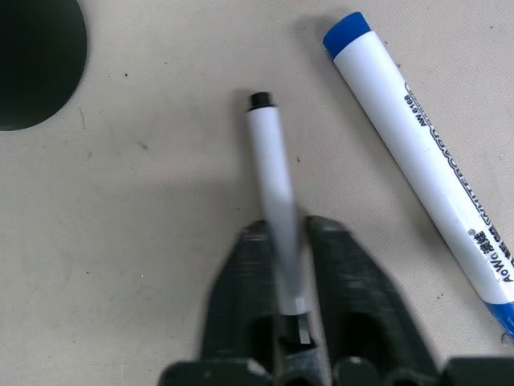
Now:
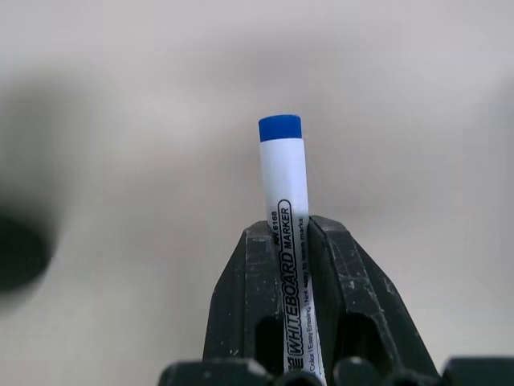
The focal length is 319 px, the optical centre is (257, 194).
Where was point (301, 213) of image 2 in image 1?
moved
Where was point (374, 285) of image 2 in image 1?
on the gripper
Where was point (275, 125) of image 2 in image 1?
moved
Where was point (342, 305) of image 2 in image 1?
on the gripper
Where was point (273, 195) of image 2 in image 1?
moved
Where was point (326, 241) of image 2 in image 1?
on the gripper
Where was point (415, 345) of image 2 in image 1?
on the gripper
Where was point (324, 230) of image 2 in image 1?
on the gripper
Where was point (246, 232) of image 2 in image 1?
on the gripper
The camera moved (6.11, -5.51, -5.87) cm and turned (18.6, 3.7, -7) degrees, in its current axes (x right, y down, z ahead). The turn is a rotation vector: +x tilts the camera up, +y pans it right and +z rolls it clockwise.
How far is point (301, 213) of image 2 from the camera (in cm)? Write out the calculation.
Same point in image 1: it moved, so can't triangulate
Depth ≈ 9.3 cm
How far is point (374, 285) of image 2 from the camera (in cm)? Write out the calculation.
Same point in image 1: it moves with the camera, so can't triangulate
Depth ≈ 6.5 cm
